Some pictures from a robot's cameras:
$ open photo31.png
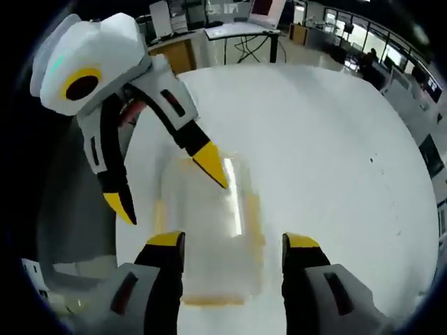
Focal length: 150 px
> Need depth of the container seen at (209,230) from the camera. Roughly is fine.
21 centimeters.
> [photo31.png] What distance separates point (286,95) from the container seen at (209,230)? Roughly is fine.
38 centimeters.
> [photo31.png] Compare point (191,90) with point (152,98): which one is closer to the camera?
Point (152,98).
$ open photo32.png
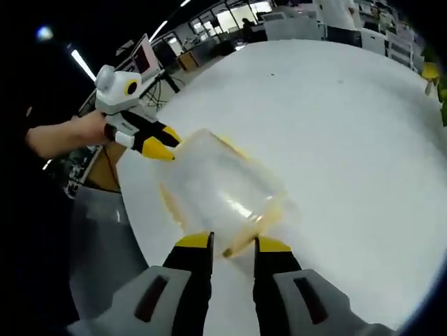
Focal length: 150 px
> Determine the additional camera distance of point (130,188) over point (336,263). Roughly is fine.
27 centimeters.
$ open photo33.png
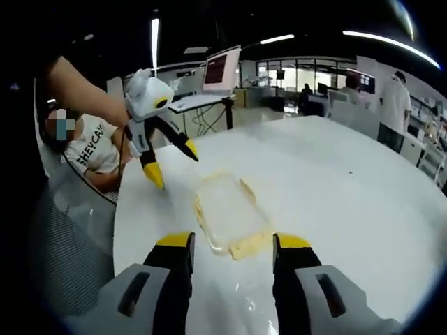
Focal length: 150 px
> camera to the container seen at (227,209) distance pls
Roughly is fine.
27 centimeters.
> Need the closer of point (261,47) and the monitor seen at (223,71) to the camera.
The monitor seen at (223,71).
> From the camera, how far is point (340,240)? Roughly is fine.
18 centimeters.
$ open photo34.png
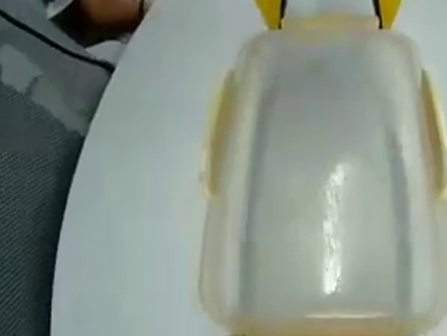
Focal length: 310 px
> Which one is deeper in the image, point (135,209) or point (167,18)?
Point (167,18).
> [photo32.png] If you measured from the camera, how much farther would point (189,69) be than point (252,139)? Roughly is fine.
383 centimeters.
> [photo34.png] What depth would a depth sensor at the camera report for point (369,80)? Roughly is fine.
17 centimeters.
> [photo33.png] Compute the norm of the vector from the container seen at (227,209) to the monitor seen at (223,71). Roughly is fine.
63 centimeters.
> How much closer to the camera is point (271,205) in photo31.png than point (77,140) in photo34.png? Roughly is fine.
10 centimeters.
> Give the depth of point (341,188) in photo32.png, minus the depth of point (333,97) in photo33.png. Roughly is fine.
-147 centimeters.
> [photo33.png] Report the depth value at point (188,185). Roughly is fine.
34 centimeters.
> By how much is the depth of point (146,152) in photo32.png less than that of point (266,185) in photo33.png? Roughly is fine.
13 centimeters.
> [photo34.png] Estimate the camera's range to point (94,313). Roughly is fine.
22 centimeters.
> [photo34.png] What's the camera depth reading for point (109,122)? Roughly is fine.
31 centimeters.
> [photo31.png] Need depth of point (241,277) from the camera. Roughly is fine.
17 centimeters.
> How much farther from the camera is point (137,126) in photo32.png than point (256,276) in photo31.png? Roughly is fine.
6 centimeters.
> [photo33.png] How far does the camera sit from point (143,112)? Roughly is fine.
20 centimeters.
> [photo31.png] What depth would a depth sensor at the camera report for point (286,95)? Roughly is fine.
35 centimeters.
